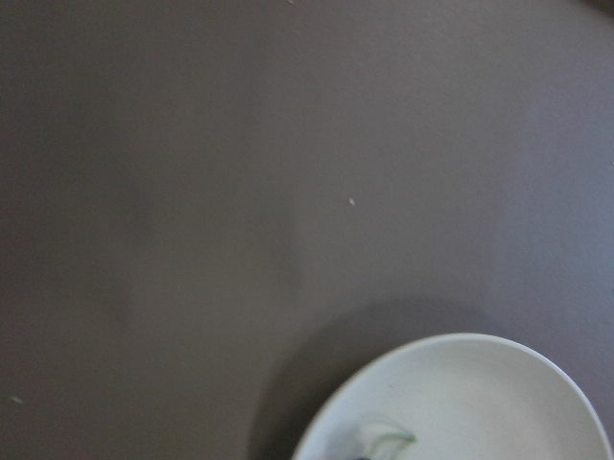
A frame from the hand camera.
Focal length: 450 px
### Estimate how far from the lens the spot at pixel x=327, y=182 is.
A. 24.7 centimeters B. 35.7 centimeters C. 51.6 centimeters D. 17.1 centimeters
A

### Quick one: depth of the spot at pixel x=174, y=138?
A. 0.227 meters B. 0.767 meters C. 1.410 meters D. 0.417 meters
A

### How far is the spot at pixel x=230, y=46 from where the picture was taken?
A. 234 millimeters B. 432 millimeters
A

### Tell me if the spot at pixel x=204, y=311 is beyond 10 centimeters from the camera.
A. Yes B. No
A

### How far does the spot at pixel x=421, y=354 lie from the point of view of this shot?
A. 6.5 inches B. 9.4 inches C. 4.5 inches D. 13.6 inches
B

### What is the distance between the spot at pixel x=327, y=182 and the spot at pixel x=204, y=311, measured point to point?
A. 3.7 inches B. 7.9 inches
A

